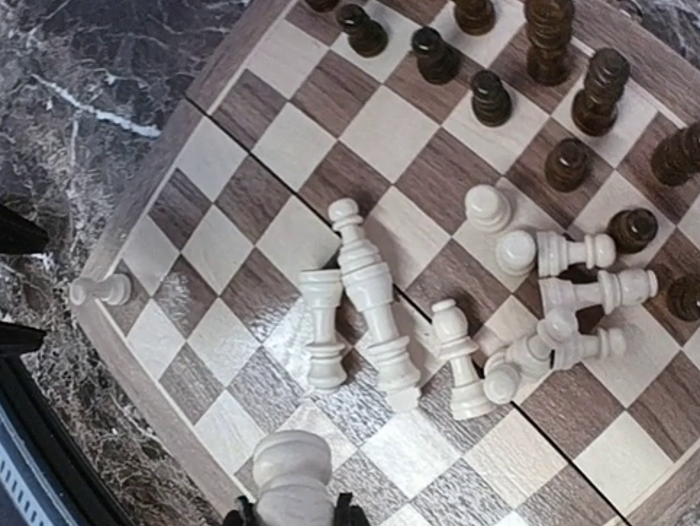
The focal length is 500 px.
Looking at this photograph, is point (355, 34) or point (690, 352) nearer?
point (690, 352)

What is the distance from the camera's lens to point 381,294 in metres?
0.177

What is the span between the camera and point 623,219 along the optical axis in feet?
0.469

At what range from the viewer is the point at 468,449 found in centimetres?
17.7

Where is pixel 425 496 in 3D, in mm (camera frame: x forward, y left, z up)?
(183, -32, -92)

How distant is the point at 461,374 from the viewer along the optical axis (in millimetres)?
168

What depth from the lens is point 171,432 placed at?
9.03 inches

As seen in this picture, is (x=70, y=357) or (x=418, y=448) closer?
(x=418, y=448)

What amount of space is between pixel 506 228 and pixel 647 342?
67 mm

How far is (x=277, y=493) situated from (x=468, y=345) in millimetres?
100

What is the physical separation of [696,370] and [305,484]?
0.147 metres

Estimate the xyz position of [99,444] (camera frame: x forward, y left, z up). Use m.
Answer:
(0.284, 0.164, -0.120)

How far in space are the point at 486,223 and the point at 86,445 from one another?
0.290 m

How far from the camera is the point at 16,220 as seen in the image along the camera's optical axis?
0.572ft

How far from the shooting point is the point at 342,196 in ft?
0.650

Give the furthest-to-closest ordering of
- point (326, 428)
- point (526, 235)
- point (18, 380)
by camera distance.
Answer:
point (18, 380)
point (326, 428)
point (526, 235)

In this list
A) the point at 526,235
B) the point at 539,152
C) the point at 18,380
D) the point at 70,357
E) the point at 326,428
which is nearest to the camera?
the point at 526,235

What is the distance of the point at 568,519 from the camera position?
0.161 metres

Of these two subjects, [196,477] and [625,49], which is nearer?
[625,49]

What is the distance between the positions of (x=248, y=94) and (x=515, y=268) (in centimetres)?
13.9

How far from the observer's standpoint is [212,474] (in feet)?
0.722

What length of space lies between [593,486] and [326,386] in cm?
11.1

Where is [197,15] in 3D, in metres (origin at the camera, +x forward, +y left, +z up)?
(0.260, 0.087, 0.148)
